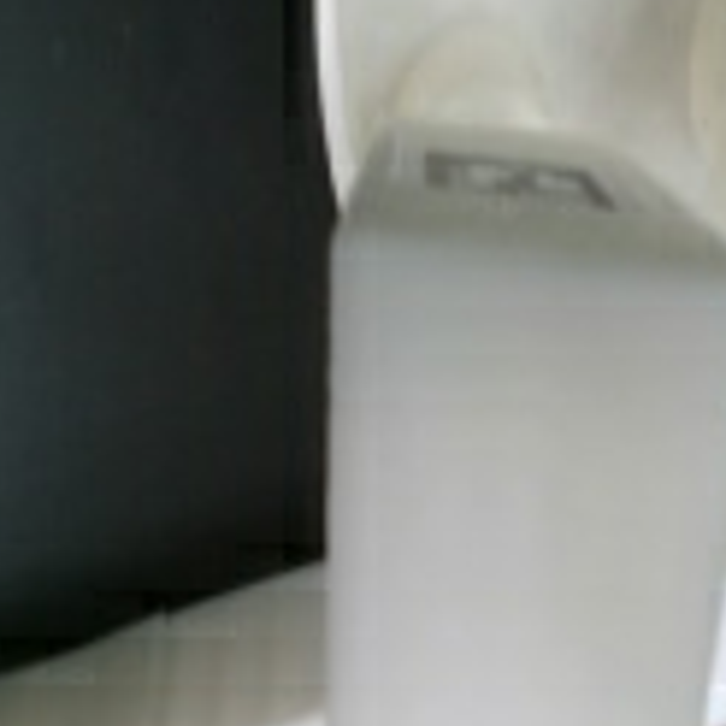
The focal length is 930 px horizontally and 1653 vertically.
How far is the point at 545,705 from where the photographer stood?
0.271 feet

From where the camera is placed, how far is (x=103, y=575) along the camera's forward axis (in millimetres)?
201

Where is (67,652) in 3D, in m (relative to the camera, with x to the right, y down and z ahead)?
(-0.063, 0.035, 0.205)

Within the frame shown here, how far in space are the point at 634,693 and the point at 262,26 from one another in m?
0.112

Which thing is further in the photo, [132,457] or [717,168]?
[132,457]

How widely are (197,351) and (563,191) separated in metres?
0.109

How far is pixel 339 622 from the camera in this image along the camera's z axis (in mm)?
81

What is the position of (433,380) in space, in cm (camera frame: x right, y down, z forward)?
(0.6, 0.1, 7.5)

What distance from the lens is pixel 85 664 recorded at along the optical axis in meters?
0.201

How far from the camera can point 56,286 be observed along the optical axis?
7.27 inches

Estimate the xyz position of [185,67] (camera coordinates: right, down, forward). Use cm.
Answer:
(-3.2, -3.0, 17.4)

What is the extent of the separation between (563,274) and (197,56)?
11.4 centimetres

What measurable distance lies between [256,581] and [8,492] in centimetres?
5.1

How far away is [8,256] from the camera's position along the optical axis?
0.183 metres

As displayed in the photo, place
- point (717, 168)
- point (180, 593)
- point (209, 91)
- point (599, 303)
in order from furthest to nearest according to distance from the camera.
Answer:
1. point (180, 593)
2. point (209, 91)
3. point (717, 168)
4. point (599, 303)

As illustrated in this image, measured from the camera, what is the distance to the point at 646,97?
0.168 meters

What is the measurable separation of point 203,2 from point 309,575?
7.1 centimetres

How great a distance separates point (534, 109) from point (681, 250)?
0.306 ft

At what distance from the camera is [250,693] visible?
0.604ft

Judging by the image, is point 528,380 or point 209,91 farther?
point 209,91

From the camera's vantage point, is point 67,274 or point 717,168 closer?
point 717,168

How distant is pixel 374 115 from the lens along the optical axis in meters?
0.162

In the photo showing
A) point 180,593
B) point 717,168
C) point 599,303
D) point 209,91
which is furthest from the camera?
point 180,593
